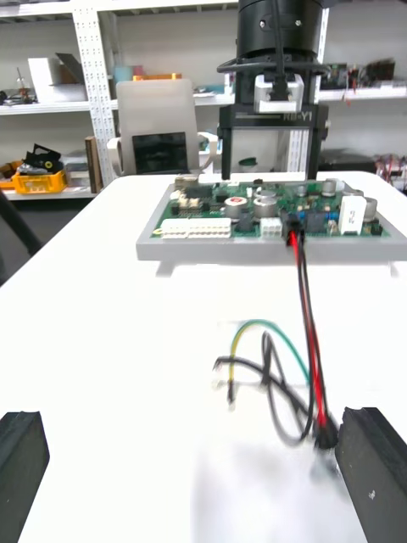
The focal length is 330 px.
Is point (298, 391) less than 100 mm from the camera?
No
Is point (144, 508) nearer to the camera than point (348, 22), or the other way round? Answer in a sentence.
That would be point (144, 508).
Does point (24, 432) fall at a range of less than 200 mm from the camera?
Yes
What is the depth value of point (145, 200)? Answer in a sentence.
That's 833 mm.
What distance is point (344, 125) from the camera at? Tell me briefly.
2667 mm from the camera.
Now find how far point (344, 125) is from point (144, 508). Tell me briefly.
Approximately 3027 mm.
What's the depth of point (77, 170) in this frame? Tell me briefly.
Approximately 2569 mm.
